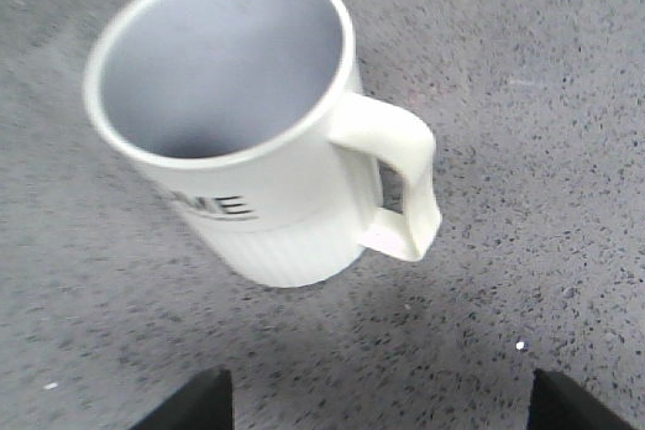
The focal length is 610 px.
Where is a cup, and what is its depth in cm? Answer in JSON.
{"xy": [225, 88], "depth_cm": 24.0}
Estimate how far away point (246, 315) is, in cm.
25.6
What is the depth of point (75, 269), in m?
0.28
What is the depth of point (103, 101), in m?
0.18
